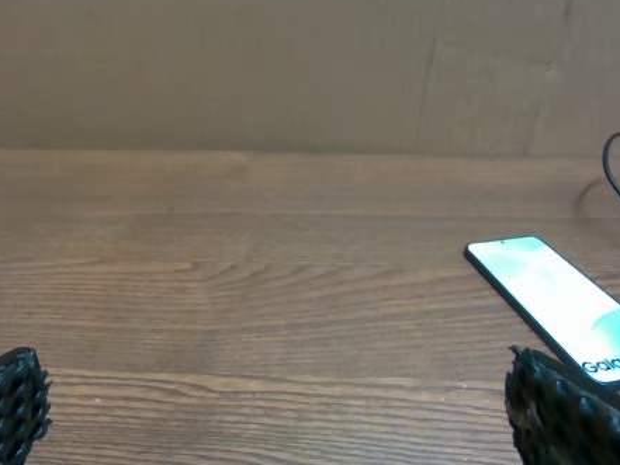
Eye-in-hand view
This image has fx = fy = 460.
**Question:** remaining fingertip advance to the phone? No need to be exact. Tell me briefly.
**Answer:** About 0.19 m.

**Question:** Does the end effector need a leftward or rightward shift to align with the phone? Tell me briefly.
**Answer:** Easy: right.

